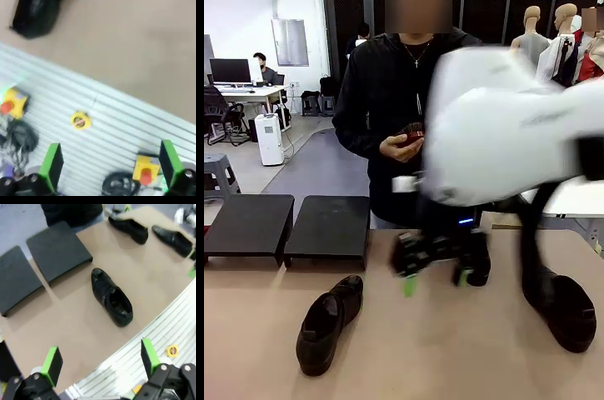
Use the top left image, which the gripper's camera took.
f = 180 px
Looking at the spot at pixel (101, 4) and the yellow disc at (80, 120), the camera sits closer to the spot at pixel (101, 4).
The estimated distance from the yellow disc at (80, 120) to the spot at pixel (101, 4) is 354 mm.
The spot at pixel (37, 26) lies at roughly 297 mm from the camera.
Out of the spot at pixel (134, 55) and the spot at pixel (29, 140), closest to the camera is the spot at pixel (134, 55).
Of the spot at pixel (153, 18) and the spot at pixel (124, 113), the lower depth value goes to the spot at pixel (153, 18).
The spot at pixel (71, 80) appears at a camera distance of 550 mm.
